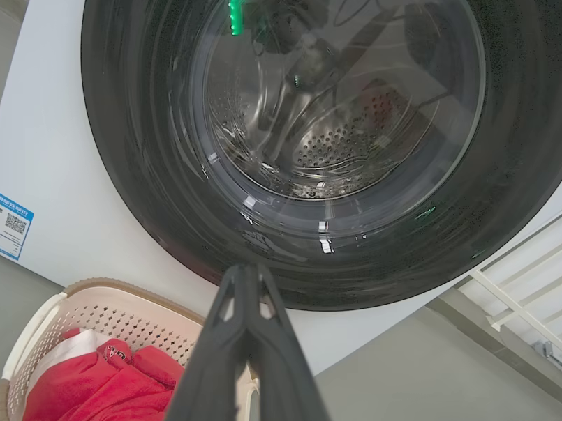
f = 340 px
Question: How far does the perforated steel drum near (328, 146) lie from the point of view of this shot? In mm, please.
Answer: Estimated at 401 mm.

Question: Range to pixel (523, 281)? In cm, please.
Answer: Around 140.0 cm.

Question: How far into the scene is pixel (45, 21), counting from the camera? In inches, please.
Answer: Around 12.0 in.

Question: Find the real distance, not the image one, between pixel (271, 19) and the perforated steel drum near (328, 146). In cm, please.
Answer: Roughly 14.6 cm.

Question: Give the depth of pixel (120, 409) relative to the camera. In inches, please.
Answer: 13.2 in.

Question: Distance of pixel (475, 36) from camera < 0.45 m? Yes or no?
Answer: yes

